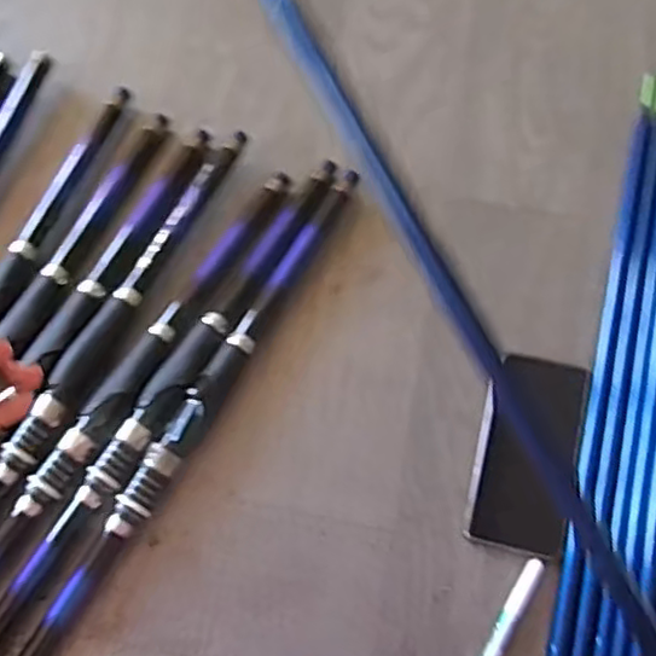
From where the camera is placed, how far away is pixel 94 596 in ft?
1.844

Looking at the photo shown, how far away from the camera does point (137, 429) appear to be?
0.595 metres

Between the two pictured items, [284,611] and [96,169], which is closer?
[284,611]

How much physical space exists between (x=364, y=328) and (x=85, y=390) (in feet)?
0.778

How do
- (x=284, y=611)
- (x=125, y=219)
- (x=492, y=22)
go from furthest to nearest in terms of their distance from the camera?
(x=492, y=22), (x=125, y=219), (x=284, y=611)

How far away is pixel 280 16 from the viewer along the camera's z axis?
1.218 ft

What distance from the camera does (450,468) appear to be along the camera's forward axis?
624 millimetres

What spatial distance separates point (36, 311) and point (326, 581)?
0.327 meters

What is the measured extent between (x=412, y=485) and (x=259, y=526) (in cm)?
12.7

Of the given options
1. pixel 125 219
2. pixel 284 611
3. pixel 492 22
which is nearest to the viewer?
pixel 284 611

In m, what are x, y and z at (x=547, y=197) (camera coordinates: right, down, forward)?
(0.191, -0.109, 0.741)

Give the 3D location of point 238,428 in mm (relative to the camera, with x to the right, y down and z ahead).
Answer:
(-73, 83, 610)

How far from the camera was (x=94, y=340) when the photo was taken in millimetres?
629

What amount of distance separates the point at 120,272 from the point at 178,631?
30.1 cm

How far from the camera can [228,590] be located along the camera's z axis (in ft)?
1.863

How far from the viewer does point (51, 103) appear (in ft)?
2.448

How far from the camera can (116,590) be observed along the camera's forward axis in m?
0.566

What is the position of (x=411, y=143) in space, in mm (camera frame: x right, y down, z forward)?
(71, -160, 748)

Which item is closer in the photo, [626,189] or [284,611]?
[284,611]

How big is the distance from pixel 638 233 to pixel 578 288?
70 millimetres

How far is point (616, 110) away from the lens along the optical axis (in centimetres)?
78.2

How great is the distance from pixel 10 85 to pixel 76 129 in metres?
0.082

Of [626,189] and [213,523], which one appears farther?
[626,189]
